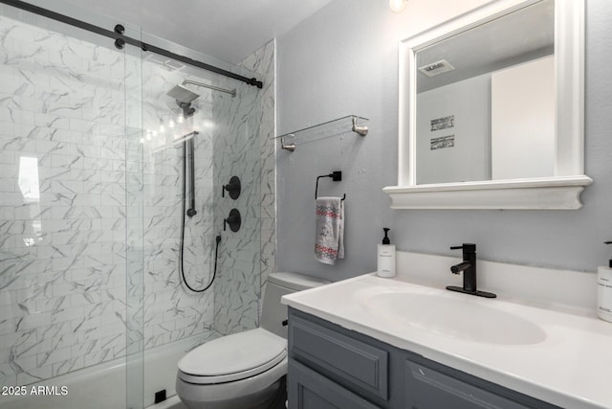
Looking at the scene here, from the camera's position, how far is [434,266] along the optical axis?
1.18m

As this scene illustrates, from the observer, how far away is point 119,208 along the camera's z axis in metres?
2.10

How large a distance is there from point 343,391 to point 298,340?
0.21 meters

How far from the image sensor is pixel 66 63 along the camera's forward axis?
1890 mm

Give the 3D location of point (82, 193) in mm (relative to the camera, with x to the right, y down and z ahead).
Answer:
(-1463, -75, 1957)

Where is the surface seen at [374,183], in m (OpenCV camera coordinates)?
(0.32, -0.10, 1.41)

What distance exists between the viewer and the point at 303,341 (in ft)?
3.11

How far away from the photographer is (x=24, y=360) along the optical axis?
1705mm

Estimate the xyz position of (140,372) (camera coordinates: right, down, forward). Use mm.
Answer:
(-923, 931, 1662)

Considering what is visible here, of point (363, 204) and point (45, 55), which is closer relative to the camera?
point (363, 204)

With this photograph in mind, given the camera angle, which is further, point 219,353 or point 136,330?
point 136,330

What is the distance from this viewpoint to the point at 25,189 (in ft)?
5.60

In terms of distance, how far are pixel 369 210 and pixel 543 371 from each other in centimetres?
94

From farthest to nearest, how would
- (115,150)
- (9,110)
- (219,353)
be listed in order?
(115,150), (9,110), (219,353)

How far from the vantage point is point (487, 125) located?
3.55ft

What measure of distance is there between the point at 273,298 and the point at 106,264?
4.07 feet

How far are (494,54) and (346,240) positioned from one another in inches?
38.6

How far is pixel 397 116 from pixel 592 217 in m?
0.76

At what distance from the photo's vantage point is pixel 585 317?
2.64 ft

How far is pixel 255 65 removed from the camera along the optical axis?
2.17 metres

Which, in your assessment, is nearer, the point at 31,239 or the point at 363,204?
the point at 363,204

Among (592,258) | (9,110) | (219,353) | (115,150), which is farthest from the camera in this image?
(115,150)

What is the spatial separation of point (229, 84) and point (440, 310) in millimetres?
1895
